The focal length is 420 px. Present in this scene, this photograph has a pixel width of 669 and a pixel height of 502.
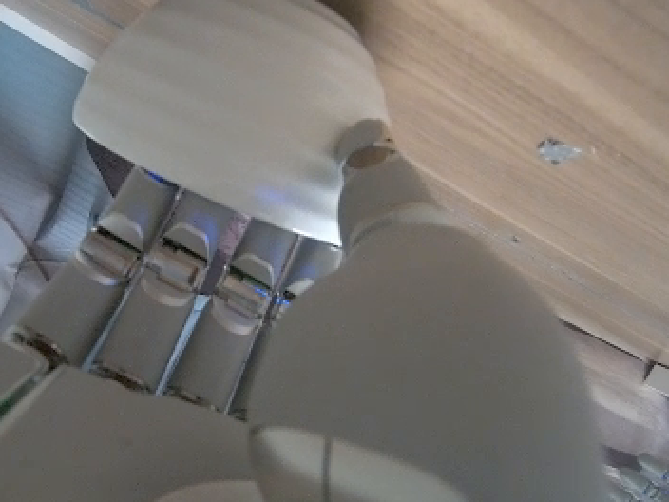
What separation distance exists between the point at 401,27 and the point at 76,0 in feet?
0.950

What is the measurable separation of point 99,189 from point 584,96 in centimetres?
50.7

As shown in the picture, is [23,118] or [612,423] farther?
[612,423]

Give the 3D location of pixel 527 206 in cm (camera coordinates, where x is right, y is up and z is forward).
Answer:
(12.6, 2.6, 32.6)

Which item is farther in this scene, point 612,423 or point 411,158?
point 612,423

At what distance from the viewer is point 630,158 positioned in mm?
201

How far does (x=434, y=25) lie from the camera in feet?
0.545

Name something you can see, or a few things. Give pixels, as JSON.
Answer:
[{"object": "bowl", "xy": [225, 97]}]

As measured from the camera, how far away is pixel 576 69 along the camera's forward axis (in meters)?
0.158

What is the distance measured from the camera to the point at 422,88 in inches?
8.51

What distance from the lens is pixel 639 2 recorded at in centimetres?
12.5

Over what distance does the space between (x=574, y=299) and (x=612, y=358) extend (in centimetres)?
36.1

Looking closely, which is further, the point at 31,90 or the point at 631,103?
the point at 31,90

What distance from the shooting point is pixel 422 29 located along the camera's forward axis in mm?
171

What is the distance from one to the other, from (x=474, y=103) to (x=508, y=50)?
49 mm

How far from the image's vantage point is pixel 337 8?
18.0cm

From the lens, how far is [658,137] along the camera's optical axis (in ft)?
0.584

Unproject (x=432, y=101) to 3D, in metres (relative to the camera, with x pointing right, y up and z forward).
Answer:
(0.044, 0.066, 0.226)
